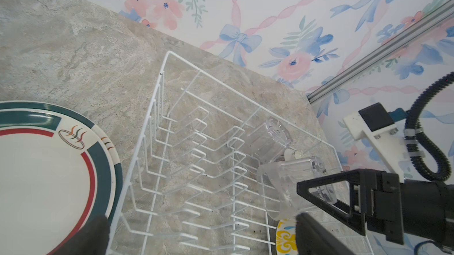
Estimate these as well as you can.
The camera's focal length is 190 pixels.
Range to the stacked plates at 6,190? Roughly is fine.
0.20 meters
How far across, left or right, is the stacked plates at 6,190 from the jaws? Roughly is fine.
left: 0.20 meters
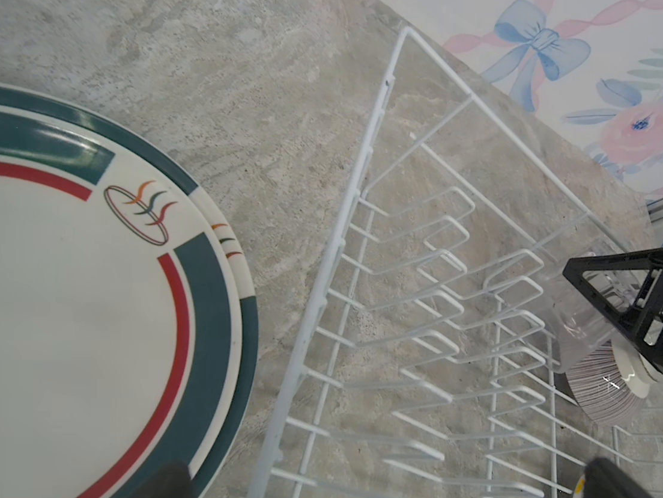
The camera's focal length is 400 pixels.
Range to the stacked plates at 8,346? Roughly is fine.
0.16 meters
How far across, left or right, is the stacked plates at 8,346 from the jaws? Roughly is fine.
left: 0.15 meters
